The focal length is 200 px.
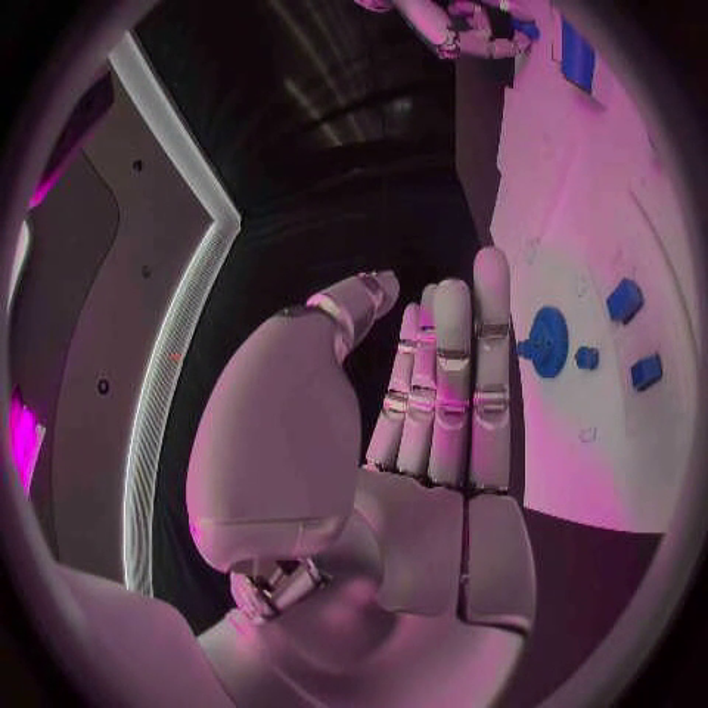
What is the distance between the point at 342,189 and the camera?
101.6 cm

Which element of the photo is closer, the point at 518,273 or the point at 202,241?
the point at 518,273

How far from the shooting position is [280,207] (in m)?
1.212

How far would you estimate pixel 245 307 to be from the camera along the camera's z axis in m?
1.068

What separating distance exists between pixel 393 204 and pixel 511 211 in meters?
0.768

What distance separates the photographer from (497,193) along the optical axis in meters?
0.243

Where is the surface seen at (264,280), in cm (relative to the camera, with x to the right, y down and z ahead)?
(-52.9, -33.9, 105.1)

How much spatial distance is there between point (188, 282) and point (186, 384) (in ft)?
2.264

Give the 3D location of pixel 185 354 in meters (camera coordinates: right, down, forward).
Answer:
(-1.386, 0.002, 1.261)

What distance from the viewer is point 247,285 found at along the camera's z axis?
3.670 feet

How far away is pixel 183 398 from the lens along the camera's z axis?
1.158 meters

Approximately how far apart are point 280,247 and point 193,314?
96.3 centimetres

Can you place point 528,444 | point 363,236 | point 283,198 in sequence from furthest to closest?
point 283,198
point 363,236
point 528,444

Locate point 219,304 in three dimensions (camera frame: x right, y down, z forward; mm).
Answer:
(-990, -288, 1221)

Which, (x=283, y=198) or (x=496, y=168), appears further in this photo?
(x=283, y=198)

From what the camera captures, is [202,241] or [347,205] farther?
[202,241]

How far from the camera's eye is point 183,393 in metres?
1.172

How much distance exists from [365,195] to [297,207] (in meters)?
0.483

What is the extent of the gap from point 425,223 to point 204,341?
1514 mm

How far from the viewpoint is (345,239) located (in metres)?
0.896

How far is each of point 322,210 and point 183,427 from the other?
4.983 feet

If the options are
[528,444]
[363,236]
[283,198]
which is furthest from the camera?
[283,198]

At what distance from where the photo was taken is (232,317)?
1.105m
